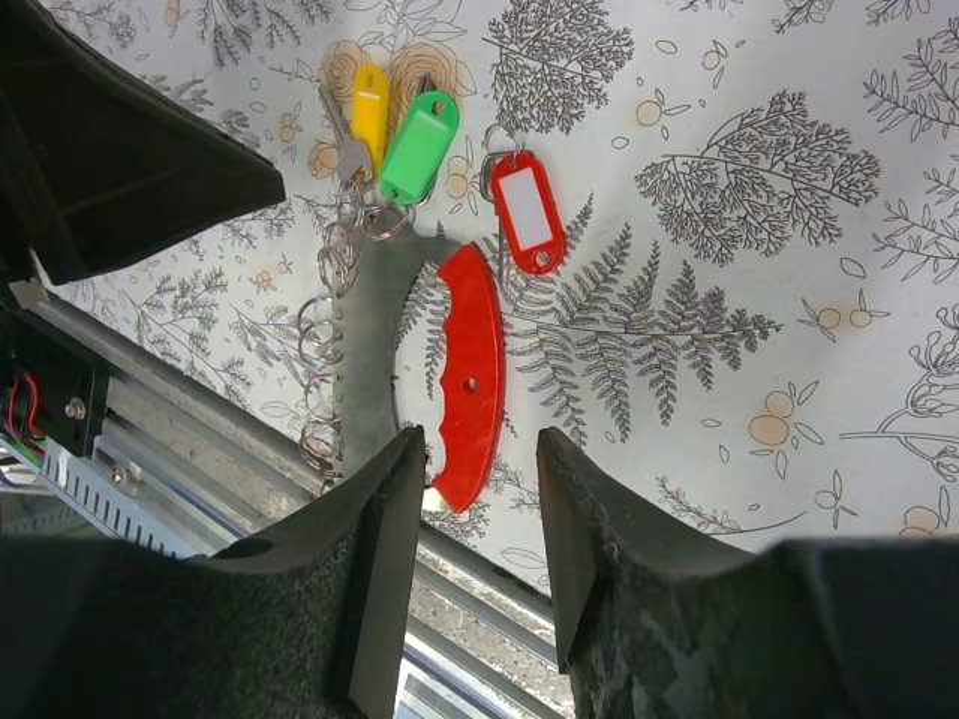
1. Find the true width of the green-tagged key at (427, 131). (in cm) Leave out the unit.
2.2
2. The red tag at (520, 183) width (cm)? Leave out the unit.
2.2
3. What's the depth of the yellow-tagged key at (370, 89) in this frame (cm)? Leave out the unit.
24.5
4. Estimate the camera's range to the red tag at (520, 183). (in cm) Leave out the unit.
23.2
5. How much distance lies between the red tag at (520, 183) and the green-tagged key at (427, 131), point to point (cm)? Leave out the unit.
4.7
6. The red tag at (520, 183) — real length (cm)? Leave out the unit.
4.7
